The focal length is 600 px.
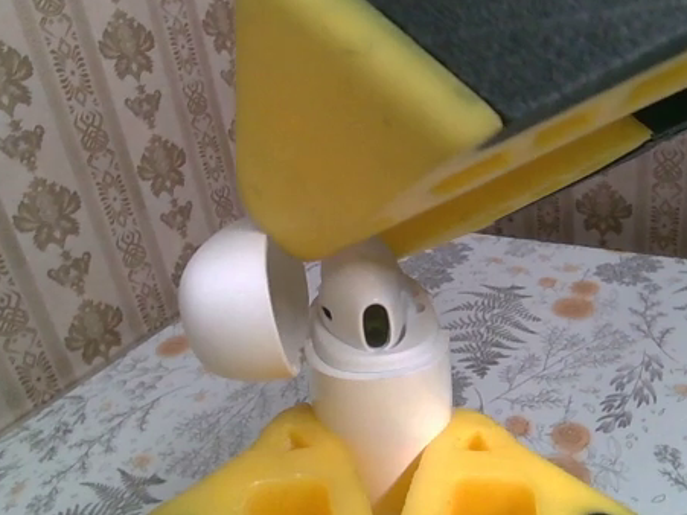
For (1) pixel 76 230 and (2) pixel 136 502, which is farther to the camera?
(1) pixel 76 230

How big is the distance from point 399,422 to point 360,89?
0.142 feet

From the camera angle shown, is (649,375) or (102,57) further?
(102,57)

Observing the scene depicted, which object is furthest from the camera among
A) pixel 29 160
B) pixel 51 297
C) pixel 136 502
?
pixel 51 297

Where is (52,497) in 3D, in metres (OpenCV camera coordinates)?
(-0.222, 0.183, 0.471)

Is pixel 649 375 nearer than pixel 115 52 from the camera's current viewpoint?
Yes

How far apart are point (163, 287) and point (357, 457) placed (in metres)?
0.673

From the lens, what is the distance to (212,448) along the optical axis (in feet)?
1.602

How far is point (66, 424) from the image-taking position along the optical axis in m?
0.551

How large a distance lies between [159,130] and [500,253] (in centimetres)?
42.3

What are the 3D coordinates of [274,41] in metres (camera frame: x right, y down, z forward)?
(-0.007, -0.022, 0.061)

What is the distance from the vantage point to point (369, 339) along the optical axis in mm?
77

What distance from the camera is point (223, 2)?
72.3 centimetres

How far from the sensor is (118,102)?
2.085 feet

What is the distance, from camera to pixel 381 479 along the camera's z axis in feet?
0.265

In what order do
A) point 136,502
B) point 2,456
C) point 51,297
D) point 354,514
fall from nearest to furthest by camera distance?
point 354,514
point 136,502
point 2,456
point 51,297

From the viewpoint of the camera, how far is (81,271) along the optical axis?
63.1 cm

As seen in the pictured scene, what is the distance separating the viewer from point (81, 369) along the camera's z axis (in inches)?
25.45

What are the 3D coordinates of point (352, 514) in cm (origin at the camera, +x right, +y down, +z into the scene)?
(0.1, 2.7, 6.3)

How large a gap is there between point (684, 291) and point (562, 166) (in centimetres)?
55.3

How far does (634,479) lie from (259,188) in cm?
40.6

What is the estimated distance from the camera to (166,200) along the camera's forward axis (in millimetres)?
704
